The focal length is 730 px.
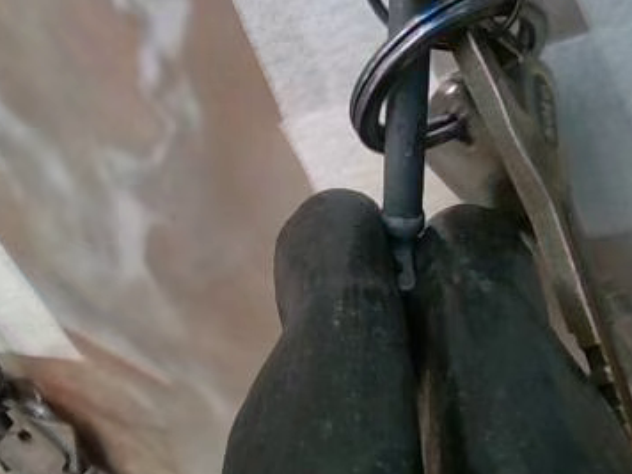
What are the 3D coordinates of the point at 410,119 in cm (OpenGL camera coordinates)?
(1.3, 1.6, -9.7)

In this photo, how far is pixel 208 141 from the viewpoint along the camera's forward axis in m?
0.134

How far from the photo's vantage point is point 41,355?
8.32 inches

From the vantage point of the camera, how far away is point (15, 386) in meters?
0.232

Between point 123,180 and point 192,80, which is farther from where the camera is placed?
point 123,180

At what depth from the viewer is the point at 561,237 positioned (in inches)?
3.83

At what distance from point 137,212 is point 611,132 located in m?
0.101

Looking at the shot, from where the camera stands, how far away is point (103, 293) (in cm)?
18.0

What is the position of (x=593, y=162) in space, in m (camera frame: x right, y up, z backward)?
(0.038, 0.010, -0.097)

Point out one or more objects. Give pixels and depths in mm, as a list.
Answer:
- keys (535, 169): 95 mm
- slim dark carabiner clip (410, 0): 93 mm

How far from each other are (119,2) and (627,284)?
0.097 meters

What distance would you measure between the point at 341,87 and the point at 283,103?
0.047 feet

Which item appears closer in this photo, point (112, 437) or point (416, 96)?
point (416, 96)

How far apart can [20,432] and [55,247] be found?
0.299 ft

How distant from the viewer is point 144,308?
0.175m

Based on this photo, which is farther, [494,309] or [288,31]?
[288,31]

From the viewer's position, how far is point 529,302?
8.3 centimetres

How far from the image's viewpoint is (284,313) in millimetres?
83
